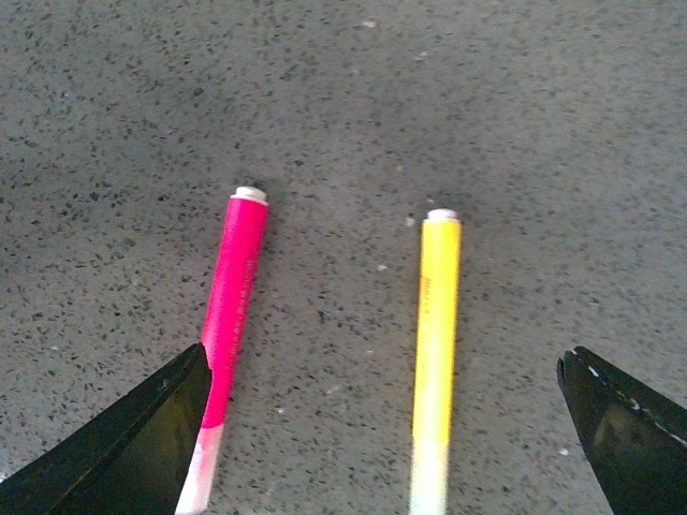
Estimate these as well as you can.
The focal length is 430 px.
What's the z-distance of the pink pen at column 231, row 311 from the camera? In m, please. 0.170
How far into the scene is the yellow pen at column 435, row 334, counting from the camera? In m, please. 0.177
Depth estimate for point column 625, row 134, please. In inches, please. 7.8
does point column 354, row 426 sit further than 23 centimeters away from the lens no
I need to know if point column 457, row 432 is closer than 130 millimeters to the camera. no
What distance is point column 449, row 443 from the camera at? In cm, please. 18.5
